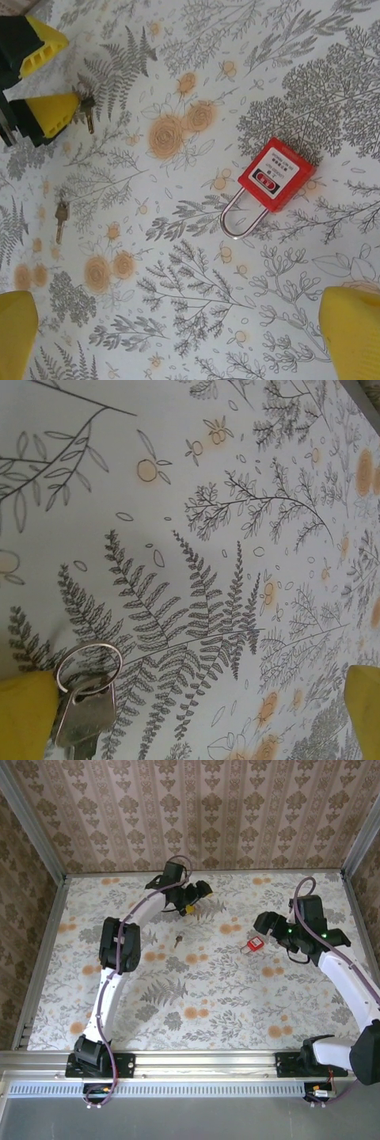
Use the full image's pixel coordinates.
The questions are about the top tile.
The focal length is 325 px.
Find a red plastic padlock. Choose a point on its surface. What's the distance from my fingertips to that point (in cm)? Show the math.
Where the fingertips would meet: pixel (178, 304), depth ≈ 9.3 cm
Red plastic padlock: pixel (275, 177), depth ≈ 24.3 cm
Ahead = object depth − fingertip depth = 24.3 − 9.3 = 15.0 cm
Right of the fingertips ≈ 7.5 cm
Down from the fingertips ≈ -3.8 cm
Distance = √(ahead² + right² + down²) = √(15.0² + 7.5² + (-3.8)²) = 17.2 cm
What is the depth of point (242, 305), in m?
0.269
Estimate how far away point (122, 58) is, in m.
0.373
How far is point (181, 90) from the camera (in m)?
0.323
